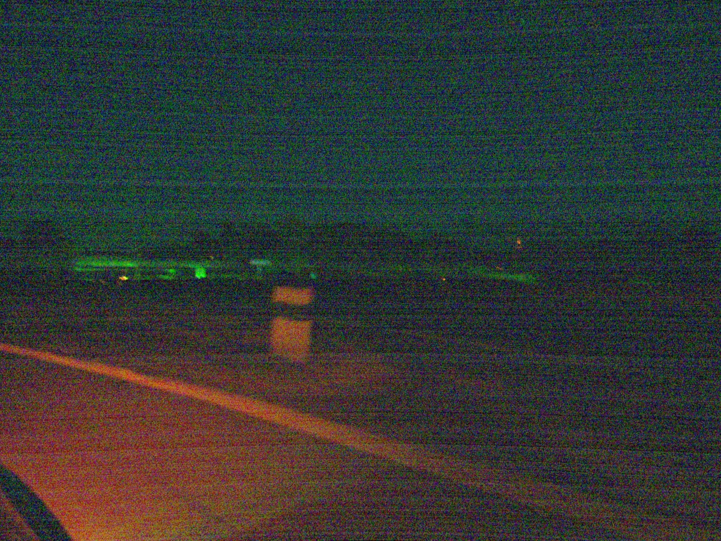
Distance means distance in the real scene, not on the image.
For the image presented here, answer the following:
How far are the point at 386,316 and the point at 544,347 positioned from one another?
696 centimetres

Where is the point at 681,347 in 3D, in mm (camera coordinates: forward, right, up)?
(7375, 5408, -1267)

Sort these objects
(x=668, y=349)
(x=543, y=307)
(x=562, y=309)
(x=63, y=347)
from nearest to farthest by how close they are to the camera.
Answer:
(x=668, y=349) < (x=63, y=347) < (x=562, y=309) < (x=543, y=307)

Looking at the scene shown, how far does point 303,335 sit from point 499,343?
4240mm

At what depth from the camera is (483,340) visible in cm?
879

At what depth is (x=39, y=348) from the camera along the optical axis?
29.1 feet

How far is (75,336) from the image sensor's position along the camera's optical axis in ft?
33.6

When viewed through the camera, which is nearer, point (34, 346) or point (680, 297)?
point (34, 346)

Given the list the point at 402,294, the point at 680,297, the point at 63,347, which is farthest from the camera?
the point at 402,294

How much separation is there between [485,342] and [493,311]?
6.88 metres

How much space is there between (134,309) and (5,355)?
11.4 m

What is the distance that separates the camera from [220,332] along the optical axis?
10.3 metres

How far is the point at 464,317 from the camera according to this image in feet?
43.9

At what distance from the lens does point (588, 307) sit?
49.4 ft

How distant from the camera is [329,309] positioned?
17440 mm

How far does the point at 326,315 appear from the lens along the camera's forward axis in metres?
14.8

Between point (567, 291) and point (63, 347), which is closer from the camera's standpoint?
point (63, 347)

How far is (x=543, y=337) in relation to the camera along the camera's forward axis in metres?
8.83

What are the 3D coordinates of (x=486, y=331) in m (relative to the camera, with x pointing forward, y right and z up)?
(10.11, 2.87, -1.35)

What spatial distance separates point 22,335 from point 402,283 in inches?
664

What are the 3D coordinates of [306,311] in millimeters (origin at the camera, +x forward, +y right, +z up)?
(16631, -1974, -1473)

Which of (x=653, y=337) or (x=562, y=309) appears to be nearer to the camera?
(x=653, y=337)

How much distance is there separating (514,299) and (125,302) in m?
20.5
